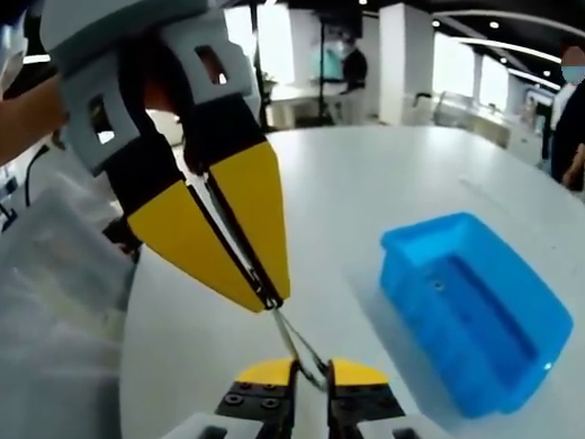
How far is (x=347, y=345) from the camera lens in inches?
6.64

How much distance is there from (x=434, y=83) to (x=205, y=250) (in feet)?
14.28

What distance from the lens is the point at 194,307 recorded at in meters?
0.21

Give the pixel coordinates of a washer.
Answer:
[438, 285]

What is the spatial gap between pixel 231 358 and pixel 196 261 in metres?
0.14

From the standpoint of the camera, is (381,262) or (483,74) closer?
(381,262)

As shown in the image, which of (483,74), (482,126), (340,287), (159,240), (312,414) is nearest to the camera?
(159,240)

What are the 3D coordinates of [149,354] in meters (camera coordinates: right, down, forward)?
(-0.135, 0.118, 0.166)

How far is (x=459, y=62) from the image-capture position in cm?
272.7

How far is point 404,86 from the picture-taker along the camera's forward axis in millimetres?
2877

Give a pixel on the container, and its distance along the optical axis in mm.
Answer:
(477, 314), 164 mm

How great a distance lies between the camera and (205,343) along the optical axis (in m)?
0.18

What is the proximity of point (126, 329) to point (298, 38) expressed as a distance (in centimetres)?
369.0

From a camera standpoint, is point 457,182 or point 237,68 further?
point 457,182

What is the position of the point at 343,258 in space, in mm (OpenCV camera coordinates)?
(55, 41, 251)

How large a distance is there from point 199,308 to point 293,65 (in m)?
3.60

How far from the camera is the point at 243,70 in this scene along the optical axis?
3.11 inches

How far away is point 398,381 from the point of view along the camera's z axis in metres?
0.14

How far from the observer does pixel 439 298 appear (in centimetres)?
13.9
